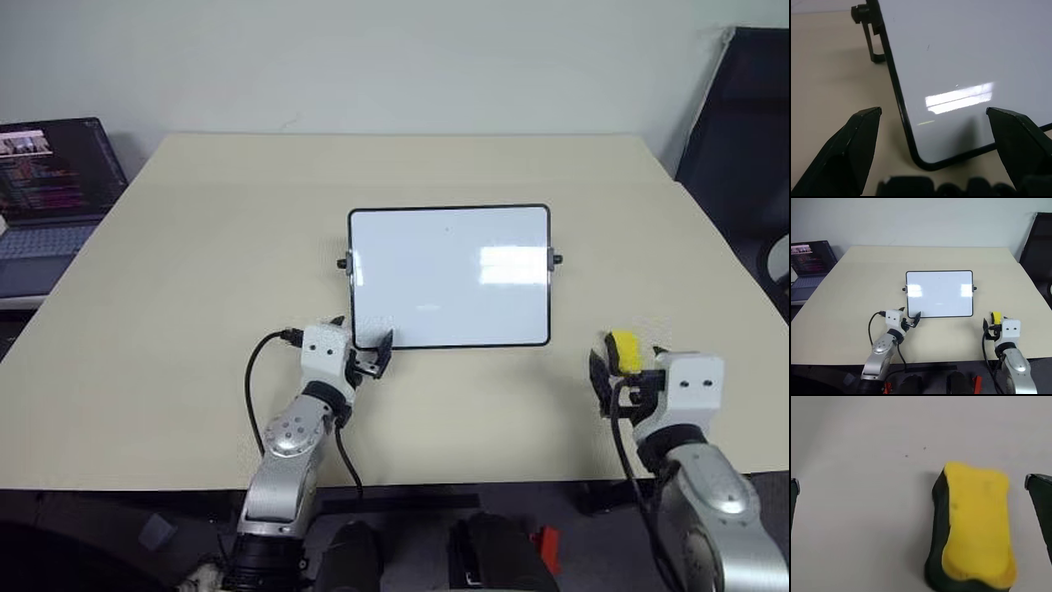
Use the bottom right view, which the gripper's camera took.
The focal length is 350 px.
The eraser located at 972,528 lies at roughly 16.9cm from the camera.
Pixel 1045,525 lies at roughly 10.0cm from the camera.
Pixel 892,563 lies at roughly 16.7cm from the camera.
Pixel 912,537 lies at roughly 18.0cm from the camera.
Pixel 795,492 lies at roughly 10.0cm from the camera.
Pixel 889,541 lies at roughly 17.4cm from the camera.
